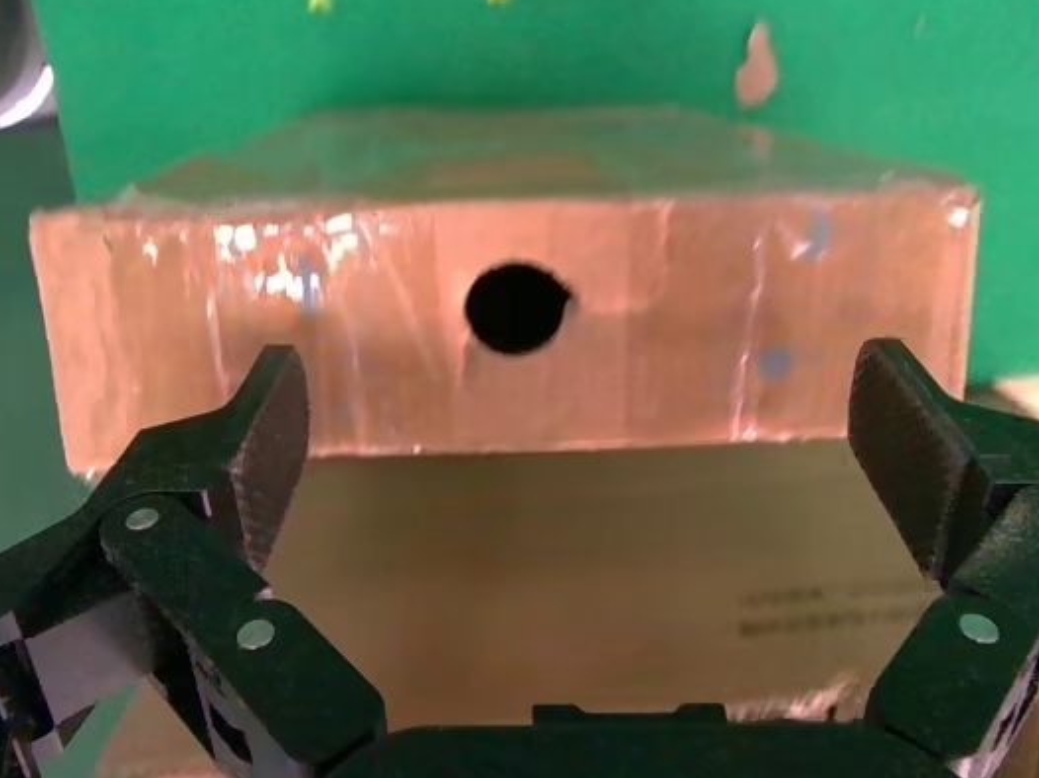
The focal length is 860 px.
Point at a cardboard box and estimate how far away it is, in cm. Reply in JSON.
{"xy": [605, 247], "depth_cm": 16.4}
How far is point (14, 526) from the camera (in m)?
0.440
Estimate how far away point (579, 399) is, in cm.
17.2
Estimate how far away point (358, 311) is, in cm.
16.8
